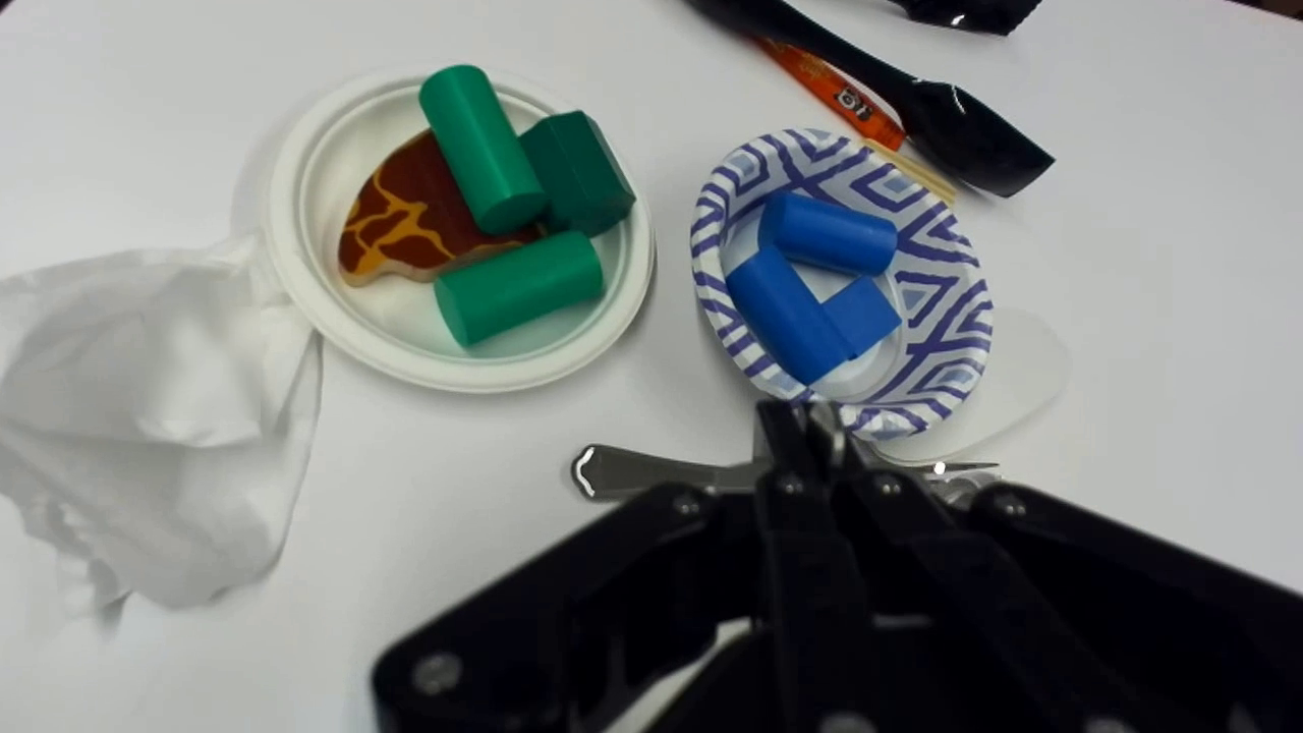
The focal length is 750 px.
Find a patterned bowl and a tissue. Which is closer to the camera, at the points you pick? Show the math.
Patterned bowl: at (802, 161), depth ≈ 35.3 cm
Tissue: at (160, 344), depth ≈ 22.9 cm
Compare the depths: 22.9 < 35.3
Closer to the camera: tissue
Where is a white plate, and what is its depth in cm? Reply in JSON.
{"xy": [378, 319], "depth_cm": 28.1}
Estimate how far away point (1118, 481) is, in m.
0.39
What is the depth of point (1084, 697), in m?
0.07
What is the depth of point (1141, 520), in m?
0.38
